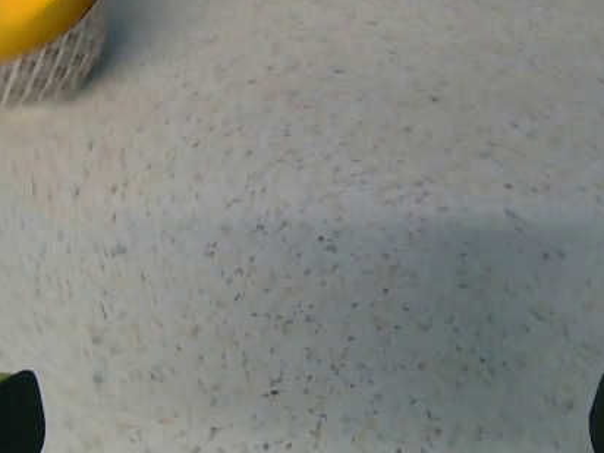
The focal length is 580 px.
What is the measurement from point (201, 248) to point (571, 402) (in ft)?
0.552

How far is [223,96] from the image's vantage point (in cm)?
32.6

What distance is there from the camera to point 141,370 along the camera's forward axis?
0.801 feet

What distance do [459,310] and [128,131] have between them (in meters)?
0.201

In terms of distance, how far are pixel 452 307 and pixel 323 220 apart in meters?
0.071

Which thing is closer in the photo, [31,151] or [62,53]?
[62,53]

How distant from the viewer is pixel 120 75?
345 millimetres

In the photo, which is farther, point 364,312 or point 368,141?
point 368,141

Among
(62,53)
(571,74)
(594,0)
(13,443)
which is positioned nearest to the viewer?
(13,443)

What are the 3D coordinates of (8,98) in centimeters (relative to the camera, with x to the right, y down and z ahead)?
(-15.4, -6.7, 29.6)

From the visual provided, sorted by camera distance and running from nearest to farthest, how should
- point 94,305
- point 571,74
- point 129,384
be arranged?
point 129,384 < point 94,305 < point 571,74

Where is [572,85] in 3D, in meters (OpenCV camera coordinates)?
(0.147, -0.076, 0.304)

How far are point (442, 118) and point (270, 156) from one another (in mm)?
93

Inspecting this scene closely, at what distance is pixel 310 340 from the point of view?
0.243m

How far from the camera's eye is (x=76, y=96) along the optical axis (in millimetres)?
338

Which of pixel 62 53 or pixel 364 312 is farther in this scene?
pixel 62 53

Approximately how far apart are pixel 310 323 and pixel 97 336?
0.306 feet

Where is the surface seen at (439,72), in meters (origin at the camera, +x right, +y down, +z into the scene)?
(0.078, -0.087, 0.319)

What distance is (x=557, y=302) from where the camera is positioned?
0.790 ft

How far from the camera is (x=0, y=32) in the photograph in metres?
0.260

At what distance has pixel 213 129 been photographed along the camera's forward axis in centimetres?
31.3

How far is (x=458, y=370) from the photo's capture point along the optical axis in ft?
0.757
